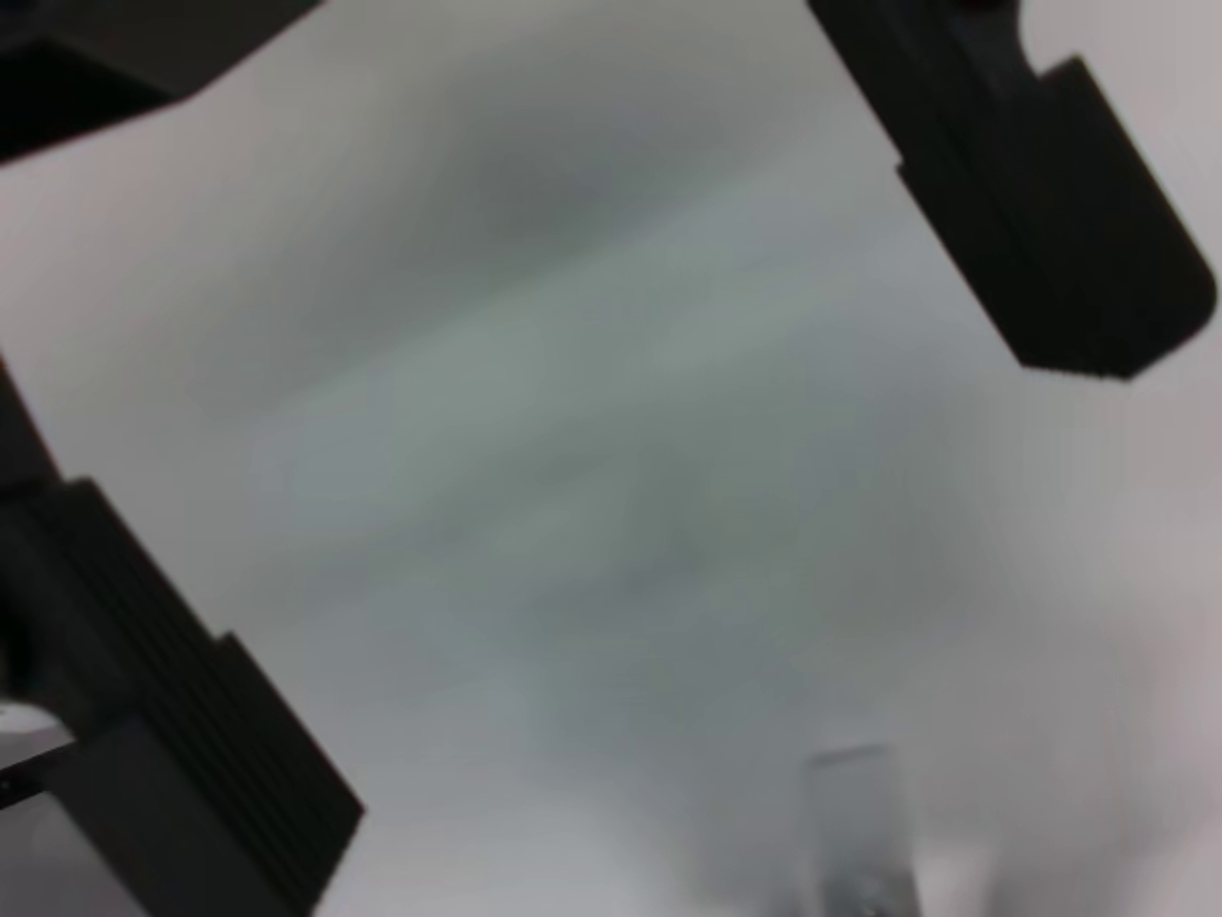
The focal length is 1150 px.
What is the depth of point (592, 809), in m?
0.194
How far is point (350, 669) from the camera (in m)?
0.202
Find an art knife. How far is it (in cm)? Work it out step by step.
Pixel: (852, 831)
Endpoints: (813, 840), (910, 828)
Apparent size = sqrt((910 - 813)^2 + (840 - 828)^2) = 98 px
Actual size: about 1.5 cm
Distance from the camera = focal length * actual size / apparent size = 1150 * 1.5 / 98 = 17.6 cm
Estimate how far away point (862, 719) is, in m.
0.188
